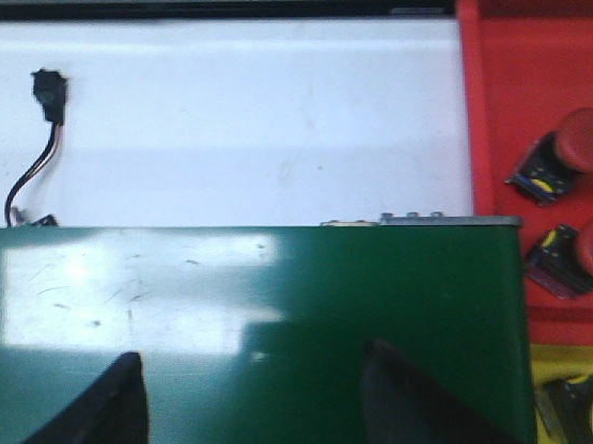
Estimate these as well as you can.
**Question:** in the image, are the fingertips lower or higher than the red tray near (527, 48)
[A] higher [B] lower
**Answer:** B

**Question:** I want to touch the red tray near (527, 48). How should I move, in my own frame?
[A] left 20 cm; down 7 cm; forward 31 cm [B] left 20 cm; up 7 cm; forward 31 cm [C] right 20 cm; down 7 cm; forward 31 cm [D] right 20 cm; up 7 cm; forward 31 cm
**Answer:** D

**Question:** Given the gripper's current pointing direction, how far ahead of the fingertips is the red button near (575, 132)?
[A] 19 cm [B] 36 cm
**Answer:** A

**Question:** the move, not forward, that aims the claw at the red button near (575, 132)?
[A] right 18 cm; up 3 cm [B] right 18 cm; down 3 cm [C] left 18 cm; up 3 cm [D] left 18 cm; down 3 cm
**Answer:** A

